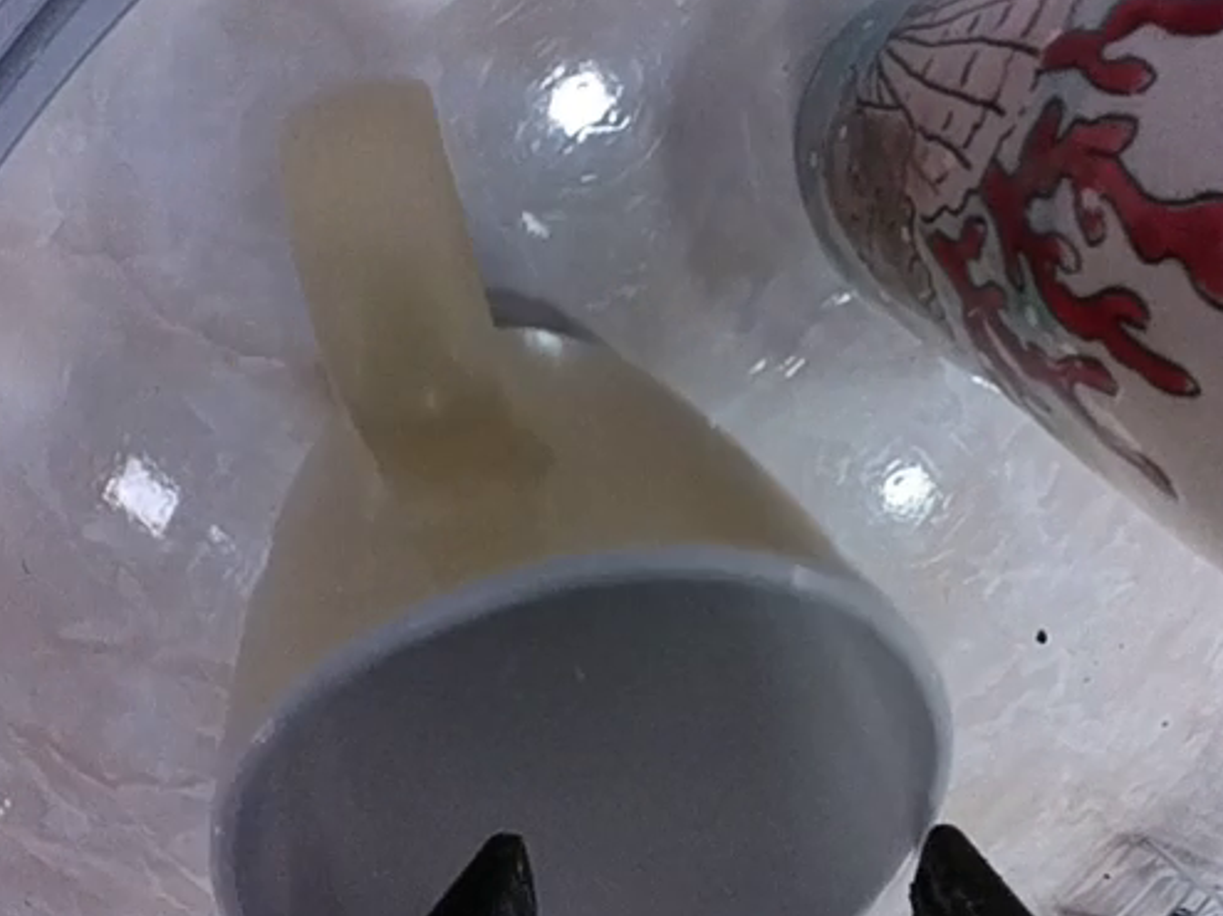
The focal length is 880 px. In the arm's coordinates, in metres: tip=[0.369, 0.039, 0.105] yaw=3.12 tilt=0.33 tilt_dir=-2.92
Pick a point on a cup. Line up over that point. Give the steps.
Cup: at (1164, 164)
Spot straight below the gripper: (571, 520)
Offset right in the picture ≈ 0.041 m
Offset up in the picture ≈ 0.078 m
Picture right, in the arm's axes = (cos(yaw), sin(yaw)) = (cos(3.12), sin(3.12)) = (-1.000, 0.022)
Picture up, in the arm's axes = (-sin(yaw), cos(yaw)) = (-0.022, -1.000)
Move = offset right × picture right + offset up × picture up = 0.041 × (-1.000, 0.022) + 0.078 × (-0.022, -1.000) = (-0.043, -0.077) m
Target = tip + move = (0.369, 0.039) + (-0.043, -0.077) = (0.326, -0.038) m
Length of the move = √((-0.043)² + (-0.077)²) = 0.088 m
Lined up before the move (within 0.02 m)? 0.088 ≥ 0.02, so no
